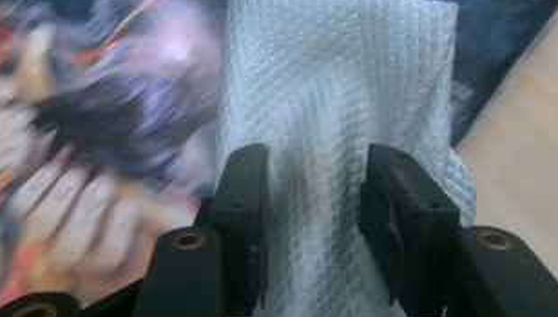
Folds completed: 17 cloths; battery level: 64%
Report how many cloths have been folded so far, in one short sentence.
17 cloths have been folded so far.

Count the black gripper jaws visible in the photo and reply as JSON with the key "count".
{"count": 2}

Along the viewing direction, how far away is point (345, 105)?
approx. 100 mm

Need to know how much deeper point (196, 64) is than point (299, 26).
approx. 25 mm

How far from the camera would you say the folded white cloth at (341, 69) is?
approx. 102 mm

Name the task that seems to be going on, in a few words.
Gripping or handling a cloth

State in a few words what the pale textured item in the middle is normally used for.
Wiping and cleaning surfaces

